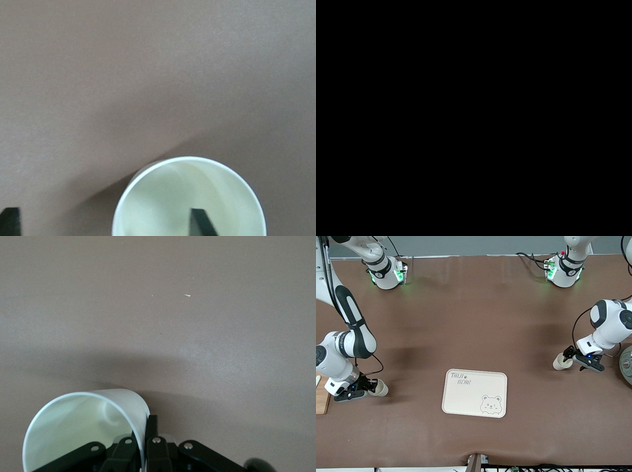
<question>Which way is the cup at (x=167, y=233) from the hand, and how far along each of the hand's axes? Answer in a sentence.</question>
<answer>For the tool tip to get to the cup at (x=167, y=233), move it 4.3 centimeters to the right, 3.4 centimeters down and 5.7 centimeters forward.</answer>
